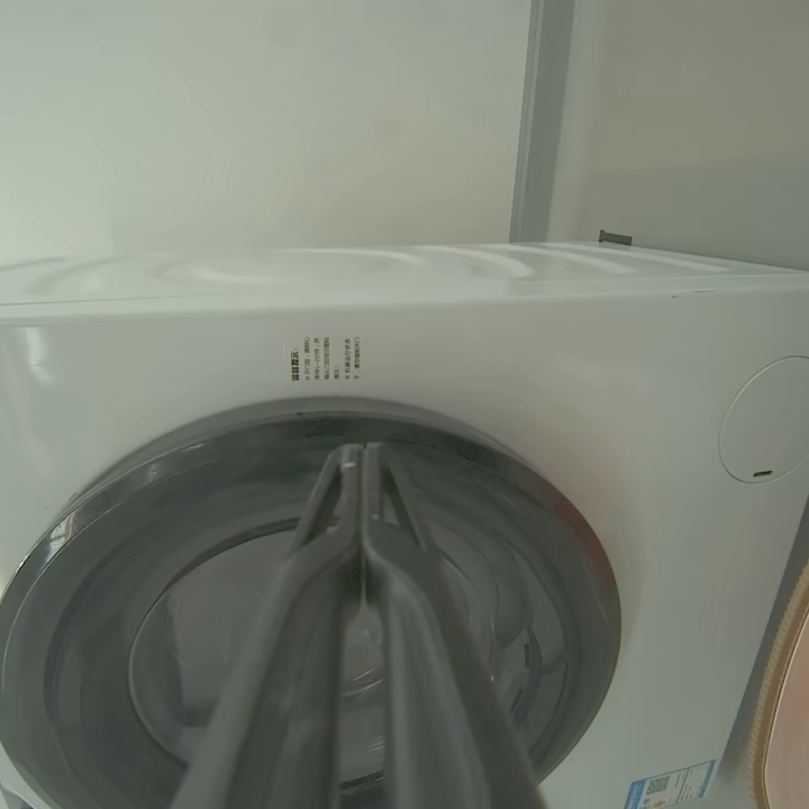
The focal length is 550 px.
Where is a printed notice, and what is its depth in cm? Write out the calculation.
Pixel: (323, 357)
Edge pixels: (287, 358), (362, 358)
Size in the image = 362 − 287 = 75 px
Physical size ≈ 5.2 cm
Depth = focal length × physical size / size in the image = 550 × 5.2 / 75 = 38.1 cm
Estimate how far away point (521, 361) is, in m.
0.41
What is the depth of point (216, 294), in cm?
39.1
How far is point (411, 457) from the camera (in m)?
0.36
